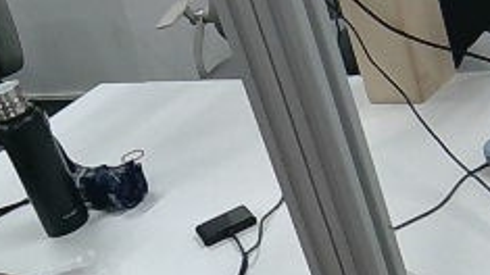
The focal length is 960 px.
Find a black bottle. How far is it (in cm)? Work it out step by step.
Position in the image: (19, 123)
Endpoints: (2, 85), (72, 229)
Size in the image = sqrt((72 - 2)^2 + (229 - 85)^2) = 160 px
Physical size: about 23.1 cm
Depth = focal length * physical size / size in the image = 960 * 23.1 / 160 = 138.6 cm
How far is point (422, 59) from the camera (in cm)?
133.3
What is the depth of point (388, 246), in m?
0.644
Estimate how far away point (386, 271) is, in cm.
64.8
